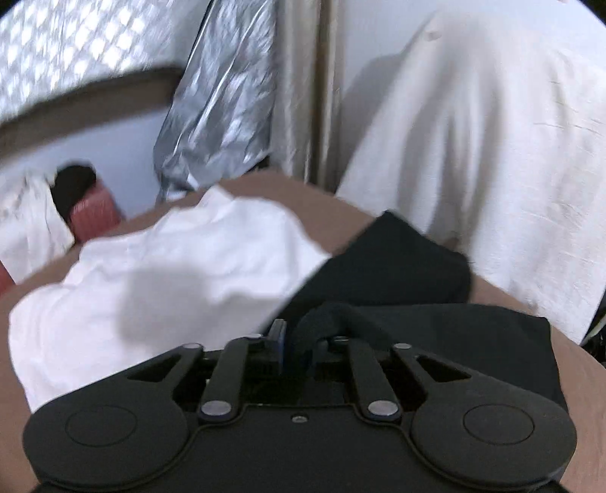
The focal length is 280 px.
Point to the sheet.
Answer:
(314,204)

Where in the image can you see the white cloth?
[170, 265]

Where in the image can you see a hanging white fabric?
(473, 151)

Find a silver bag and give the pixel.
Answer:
(215,113)

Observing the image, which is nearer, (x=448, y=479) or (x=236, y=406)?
(x=448, y=479)

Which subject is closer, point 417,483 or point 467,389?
point 417,483

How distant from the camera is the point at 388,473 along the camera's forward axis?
3.7cm

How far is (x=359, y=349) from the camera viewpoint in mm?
92

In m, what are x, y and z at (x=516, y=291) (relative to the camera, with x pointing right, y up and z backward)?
(0.515, -0.061, -0.512)

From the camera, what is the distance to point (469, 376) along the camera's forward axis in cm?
6.5

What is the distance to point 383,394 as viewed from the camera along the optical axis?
6.2cm

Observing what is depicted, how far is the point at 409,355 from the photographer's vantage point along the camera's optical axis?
0.083 metres

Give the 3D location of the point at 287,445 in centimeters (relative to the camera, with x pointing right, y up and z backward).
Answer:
(-0.2, -3.4, -4.6)

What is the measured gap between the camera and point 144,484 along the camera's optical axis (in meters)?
0.033

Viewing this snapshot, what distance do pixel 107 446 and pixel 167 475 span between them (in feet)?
0.049

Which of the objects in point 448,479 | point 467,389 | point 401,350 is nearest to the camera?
point 448,479

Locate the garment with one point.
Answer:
[416,314]

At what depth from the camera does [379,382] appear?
0.068 metres

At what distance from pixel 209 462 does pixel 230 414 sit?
1.4cm

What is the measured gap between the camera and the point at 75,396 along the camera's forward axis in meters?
0.050
